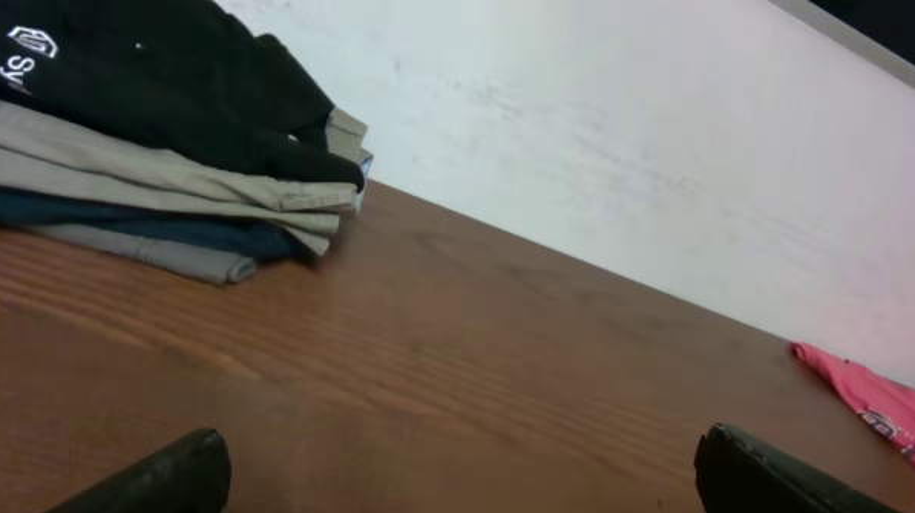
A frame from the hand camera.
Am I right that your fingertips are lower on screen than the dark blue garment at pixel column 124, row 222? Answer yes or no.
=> Yes.
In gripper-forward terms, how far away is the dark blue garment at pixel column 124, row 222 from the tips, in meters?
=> 0.231 m.
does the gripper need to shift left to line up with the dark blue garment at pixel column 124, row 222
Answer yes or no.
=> Yes.
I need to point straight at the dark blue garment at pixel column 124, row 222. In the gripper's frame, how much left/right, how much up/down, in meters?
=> Left: 0.220 m; down: 0.037 m.
